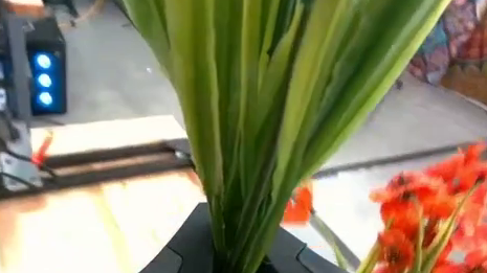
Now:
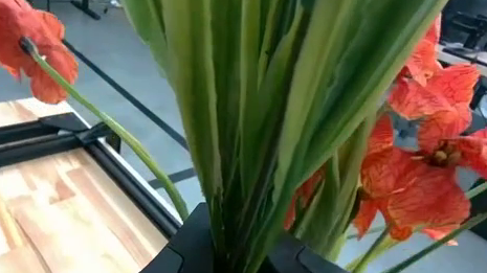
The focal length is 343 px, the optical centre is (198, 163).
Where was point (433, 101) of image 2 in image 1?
[474, 244]
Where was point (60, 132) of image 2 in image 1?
[177, 153]
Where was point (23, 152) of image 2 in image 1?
[151, 167]
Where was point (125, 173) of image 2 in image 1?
hidden
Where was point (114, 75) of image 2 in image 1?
hidden
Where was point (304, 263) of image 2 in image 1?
on the gripper
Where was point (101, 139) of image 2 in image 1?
hidden
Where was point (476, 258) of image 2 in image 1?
out of view
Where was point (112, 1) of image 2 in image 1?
hidden
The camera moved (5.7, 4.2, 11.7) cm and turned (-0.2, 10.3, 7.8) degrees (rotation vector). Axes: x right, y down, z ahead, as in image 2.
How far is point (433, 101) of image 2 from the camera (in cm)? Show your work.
In image 1: (474, 244)
Lens distortion: small
With the camera's turn undone = (474, 244) rotated by (0.2, -10.3, -7.8) degrees = (391, 204)
Parallax in y = 204 − 101 = 103 px
Pixels from centre = 204 − 163 = 41 px
Depth = (focal length × move down − pixels from centre × move ahead) / parallax = (343 × 4.2 − 41 × 11.7) / 103 = (1440.6 − 479.7) / 103 = 960.9 / 103 = 9.3 cm
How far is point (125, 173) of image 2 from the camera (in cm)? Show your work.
In image 1: hidden, so can't triangulate
Depth ≈ 50.2 cm
